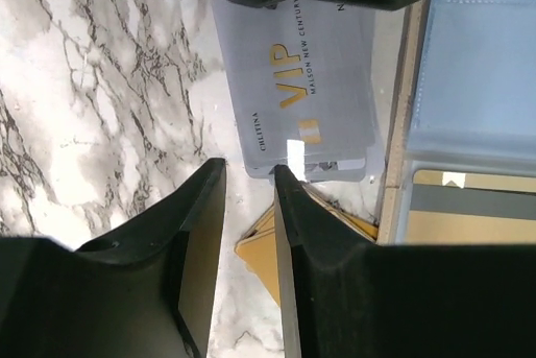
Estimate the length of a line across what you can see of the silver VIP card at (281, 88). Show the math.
Actual span: about 5.8 cm
Edge pixels: (231, 93), (371, 81)
Span in pixels = sqrt((371 - 231)^2 + (93 - 81)^2) = 141 px
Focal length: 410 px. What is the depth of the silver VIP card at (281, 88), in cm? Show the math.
Distance from the camera = focal length * actual span / span in pixels = 410 * 5.8 / 141 = 16.9 cm
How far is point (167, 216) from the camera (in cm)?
9.2
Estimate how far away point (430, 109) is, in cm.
16.4
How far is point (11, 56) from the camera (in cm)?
19.5
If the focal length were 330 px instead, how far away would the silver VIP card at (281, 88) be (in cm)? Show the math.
Distance from the camera = focal length * actual span / span in pixels = 330 * 5.8 / 141 = 13.6 cm
